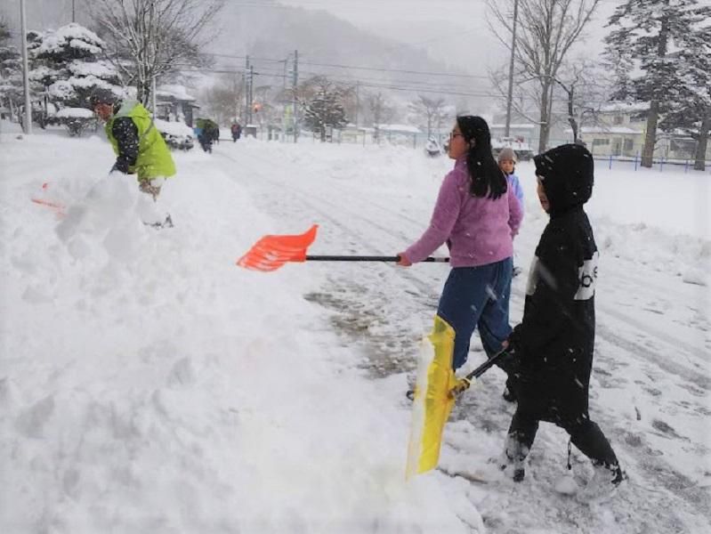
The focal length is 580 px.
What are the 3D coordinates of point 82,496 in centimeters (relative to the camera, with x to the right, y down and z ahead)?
(-105, 88, 222)

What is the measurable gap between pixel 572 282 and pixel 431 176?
1579 cm

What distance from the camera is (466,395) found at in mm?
3678

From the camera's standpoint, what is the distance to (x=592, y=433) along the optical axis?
2529 mm

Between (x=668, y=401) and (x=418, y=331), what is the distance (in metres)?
1.83

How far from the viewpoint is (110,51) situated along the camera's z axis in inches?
1082

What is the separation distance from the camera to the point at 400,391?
3.64 metres

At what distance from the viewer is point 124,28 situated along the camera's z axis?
1878 centimetres

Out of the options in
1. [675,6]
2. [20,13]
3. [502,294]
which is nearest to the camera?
[502,294]

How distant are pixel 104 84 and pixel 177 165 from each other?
1086 cm

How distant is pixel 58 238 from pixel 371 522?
385 cm

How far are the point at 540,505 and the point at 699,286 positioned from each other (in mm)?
5173

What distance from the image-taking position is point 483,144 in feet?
9.99

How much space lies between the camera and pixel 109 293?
4.41 meters

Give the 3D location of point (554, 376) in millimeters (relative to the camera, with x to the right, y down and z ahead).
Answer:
(865, 473, 2500)

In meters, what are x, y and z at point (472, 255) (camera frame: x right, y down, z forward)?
(0.65, -0.06, 3.17)

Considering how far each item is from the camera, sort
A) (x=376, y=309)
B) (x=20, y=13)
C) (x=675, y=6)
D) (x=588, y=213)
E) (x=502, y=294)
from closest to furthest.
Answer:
(x=502, y=294)
(x=376, y=309)
(x=588, y=213)
(x=20, y=13)
(x=675, y=6)

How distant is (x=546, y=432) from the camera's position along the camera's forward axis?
3.22 meters

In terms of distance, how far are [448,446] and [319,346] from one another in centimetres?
146

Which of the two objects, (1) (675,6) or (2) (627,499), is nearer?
(2) (627,499)

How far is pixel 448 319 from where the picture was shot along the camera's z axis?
3293 millimetres

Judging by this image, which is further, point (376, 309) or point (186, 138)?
point (186, 138)
